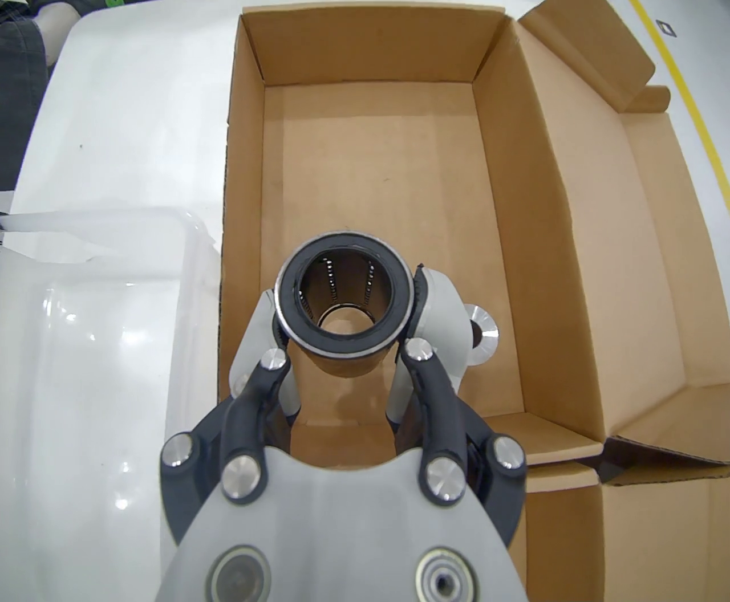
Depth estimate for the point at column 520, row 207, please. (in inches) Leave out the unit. 8.0
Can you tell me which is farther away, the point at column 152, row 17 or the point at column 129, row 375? point at column 152, row 17
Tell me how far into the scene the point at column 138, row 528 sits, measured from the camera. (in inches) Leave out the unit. 7.4
